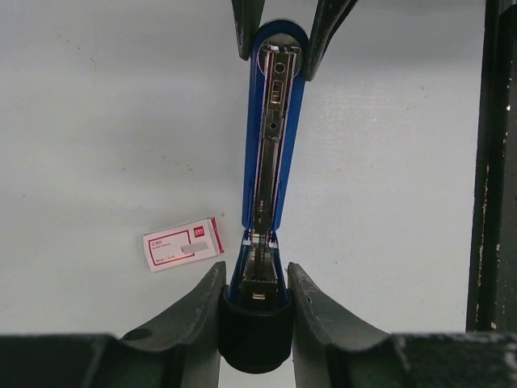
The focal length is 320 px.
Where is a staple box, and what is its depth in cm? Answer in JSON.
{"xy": [182, 243], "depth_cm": 30.7}
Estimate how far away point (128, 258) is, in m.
0.33
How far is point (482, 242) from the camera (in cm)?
30.7
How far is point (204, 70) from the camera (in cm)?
31.3
